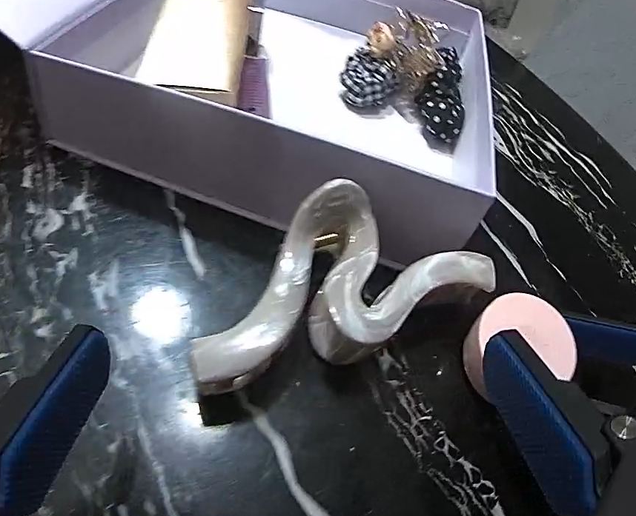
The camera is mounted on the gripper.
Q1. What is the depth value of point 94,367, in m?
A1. It's 0.101 m away.

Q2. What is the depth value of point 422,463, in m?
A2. It's 0.161 m away.

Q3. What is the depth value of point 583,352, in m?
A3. It's 0.183 m away.

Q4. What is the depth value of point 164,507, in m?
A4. It's 0.134 m away.

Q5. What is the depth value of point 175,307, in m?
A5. It's 0.179 m away.

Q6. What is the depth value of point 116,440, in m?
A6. It's 0.143 m away.

